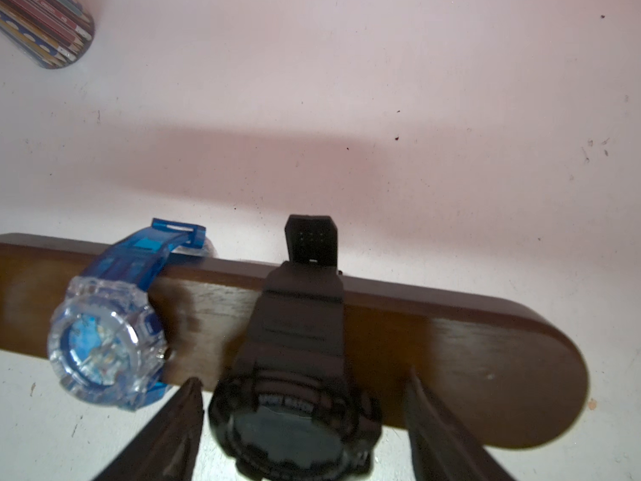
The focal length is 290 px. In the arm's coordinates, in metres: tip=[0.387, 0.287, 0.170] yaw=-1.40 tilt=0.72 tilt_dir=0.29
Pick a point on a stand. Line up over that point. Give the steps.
Stand: pixel (464, 350)
Spot straight below the gripper: (307, 392)
Error right in the image ~ 0.051 m
Error up in the image ~ 0.014 m
Image right, in the arm's axes = (cos(yaw), sin(yaw)) = (cos(-1.40), sin(-1.40)) = (0.170, -0.985)
Image up, in the arm's axes = (-sin(yaw), cos(yaw)) = (0.985, 0.170)
Move = error right * image right + error up * image up = 0.051 * (0.170, -0.985) + 0.014 * (0.985, 0.170) = (0.022, -0.048) m
New position = tip + move = (0.387, 0.287) + (0.022, -0.048) = (0.409, 0.239) m
Distance to move = sqrt(0.022**2 + (-0.048)**2) = 0.053 m
Lined up to begin with (within 0.02 m)? 0.053 >= 0.02, so no
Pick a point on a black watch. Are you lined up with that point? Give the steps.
Black watch: pixel (291, 426)
Spot straight below the gripper: (307, 392)
Error right in the image ~ -0.001 m
Error up in the image ~ -0.003 m
Image right, in the arm's axes = (cos(yaw), sin(yaw)) = (cos(-1.40), sin(-1.40)) = (0.170, -0.985)
Image up, in the arm's axes = (-sin(yaw), cos(yaw)) = (0.985, 0.170)
Move = error right * image right + error up * image up = -0.001 * (0.170, -0.985) + (-0.003) * (0.985, 0.170) = (-0.003, 0.000) m
New position = tip + move = (0.387, 0.287) + (-0.003, 0.000) = (0.384, 0.287) m
Distance to move = sqrt((-0.003)**2 + 0.000**2) = 0.003 m
Lined up (within 0.02 m)? 0.003 < 0.02, so yes
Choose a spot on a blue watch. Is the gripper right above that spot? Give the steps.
Blue watch: pixel (105, 350)
Spot straight below the gripper: (307, 392)
Error right in the image ~ -0.064 m
Error up in the image ~ 0.012 m
Image right, in the arm's axes = (cos(yaw), sin(yaw)) = (cos(-1.40), sin(-1.40)) = (0.170, -0.985)
Image up, in the arm's axes = (-sin(yaw), cos(yaw)) = (0.985, 0.170)
Move = error right * image right + error up * image up = -0.064 * (0.170, -0.985) + 0.012 * (0.985, 0.170) = (0.001, 0.065) m
New position = tip + move = (0.387, 0.287) + (0.001, 0.065) = (0.388, 0.352) m
Distance to move = sqrt(0.001**2 + 0.065**2) = 0.065 m
Lined up (within 0.02 m)? 0.065 >= 0.02, so no
